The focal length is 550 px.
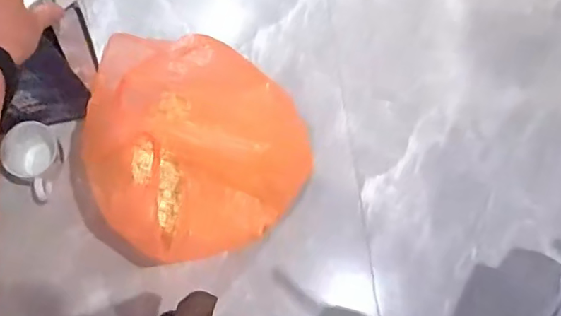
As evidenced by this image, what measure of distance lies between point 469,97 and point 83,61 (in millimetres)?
611

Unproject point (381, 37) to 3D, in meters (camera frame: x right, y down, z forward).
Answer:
(0.160, -0.202, 0.941)

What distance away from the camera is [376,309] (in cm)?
84.4

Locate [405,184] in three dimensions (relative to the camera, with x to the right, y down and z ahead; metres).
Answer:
(0.182, 0.040, 0.879)

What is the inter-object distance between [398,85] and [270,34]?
0.226 m

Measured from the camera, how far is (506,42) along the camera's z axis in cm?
96.1

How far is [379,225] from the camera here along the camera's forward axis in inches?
34.12

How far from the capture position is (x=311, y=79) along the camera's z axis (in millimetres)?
914

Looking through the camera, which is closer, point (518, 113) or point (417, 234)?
point (417, 234)

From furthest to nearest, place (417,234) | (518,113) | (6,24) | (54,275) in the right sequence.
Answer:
(518,113) > (417,234) > (54,275) > (6,24)

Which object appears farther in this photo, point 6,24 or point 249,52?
point 249,52

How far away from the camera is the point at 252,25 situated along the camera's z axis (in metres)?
0.929

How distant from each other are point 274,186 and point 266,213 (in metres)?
0.043

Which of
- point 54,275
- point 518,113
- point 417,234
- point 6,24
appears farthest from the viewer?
point 518,113

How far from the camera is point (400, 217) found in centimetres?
86.0

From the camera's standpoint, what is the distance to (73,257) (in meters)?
0.778

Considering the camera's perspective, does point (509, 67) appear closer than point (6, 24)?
No

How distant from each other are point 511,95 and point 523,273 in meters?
0.282

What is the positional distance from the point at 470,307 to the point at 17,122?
2.348 feet

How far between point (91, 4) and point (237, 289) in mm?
545

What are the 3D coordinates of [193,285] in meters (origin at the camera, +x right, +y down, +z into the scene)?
(-0.135, 0.192, 0.814)

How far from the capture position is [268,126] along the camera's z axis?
2.561 ft

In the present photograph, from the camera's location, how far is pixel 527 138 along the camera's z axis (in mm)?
933
